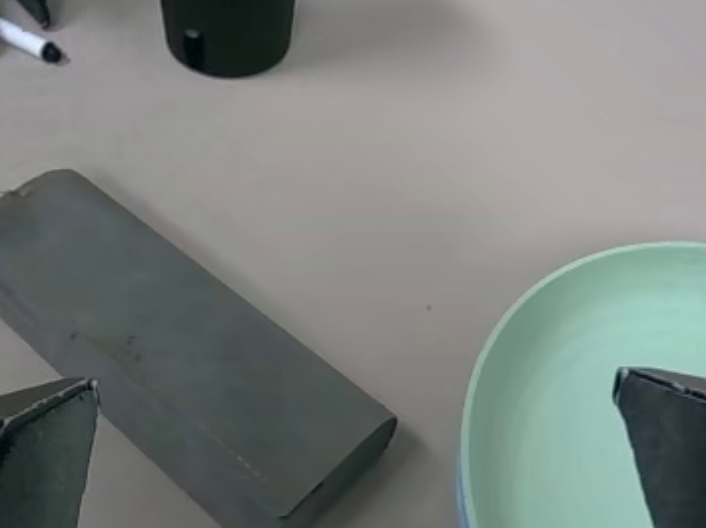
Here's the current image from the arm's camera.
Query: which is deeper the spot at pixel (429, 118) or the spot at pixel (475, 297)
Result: the spot at pixel (429, 118)
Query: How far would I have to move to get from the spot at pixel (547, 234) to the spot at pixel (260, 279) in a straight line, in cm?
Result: about 11.4 centimeters
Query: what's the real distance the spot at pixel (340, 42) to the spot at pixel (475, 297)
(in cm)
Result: about 15.4 centimeters
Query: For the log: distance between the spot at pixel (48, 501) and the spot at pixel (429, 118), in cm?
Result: about 28.6 centimeters
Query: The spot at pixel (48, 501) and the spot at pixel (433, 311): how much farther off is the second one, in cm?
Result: about 19.5 centimeters
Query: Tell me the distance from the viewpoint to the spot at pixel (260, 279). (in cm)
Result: about 27.4 centimeters
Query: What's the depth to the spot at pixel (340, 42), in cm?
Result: about 37.3 centimeters
